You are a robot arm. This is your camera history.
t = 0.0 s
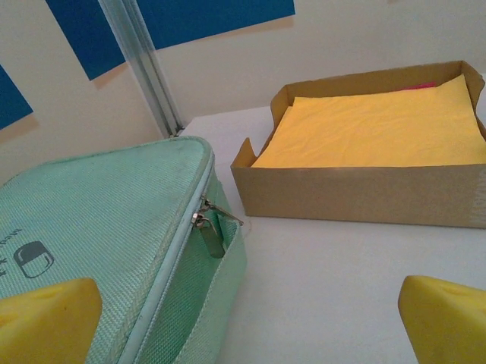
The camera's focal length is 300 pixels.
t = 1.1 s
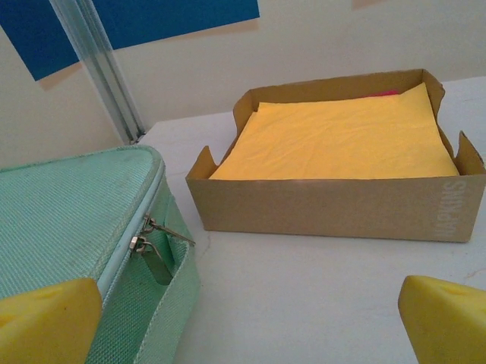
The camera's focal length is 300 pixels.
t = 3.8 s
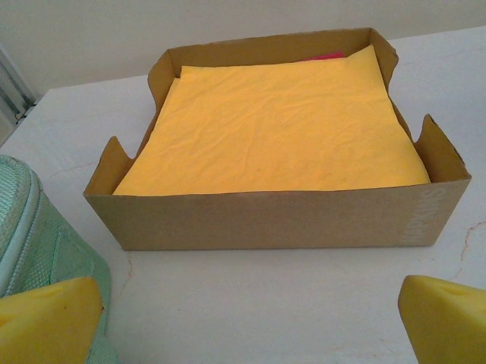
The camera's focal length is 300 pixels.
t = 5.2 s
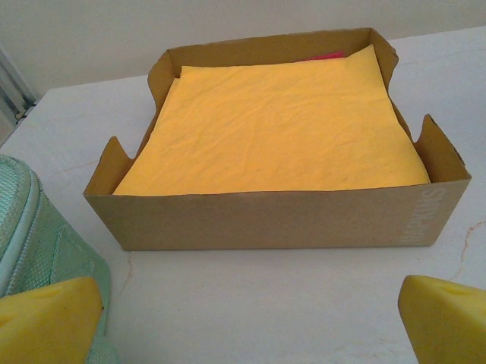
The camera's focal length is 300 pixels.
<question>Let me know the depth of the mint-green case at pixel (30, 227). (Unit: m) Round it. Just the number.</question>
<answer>0.12</answer>
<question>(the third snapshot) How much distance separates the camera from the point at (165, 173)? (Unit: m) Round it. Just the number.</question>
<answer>0.21</answer>
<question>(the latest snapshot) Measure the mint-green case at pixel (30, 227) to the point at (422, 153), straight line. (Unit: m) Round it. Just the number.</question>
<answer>0.22</answer>
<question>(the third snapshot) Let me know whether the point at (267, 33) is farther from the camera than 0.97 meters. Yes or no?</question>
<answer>No.</answer>
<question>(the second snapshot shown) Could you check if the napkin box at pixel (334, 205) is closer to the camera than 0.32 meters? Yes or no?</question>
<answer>Yes.</answer>
